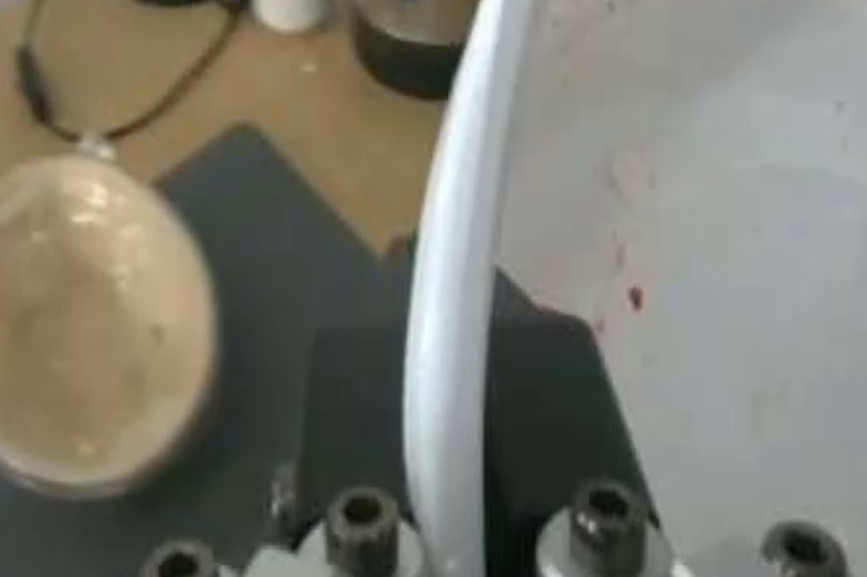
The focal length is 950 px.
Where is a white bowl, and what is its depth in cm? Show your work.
Location: (71, 296)
Endpoints: (74, 157), (74, 495)
Span in the image = 495 - 157 = 338 px
Physical span: about 20.3 cm
Depth = focal length * physical span / span in the image = 950 * 20.3 / 338 = 57.1 cm
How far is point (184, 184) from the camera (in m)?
0.71
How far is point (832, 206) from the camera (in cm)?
19.2
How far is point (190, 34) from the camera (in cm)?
82.4
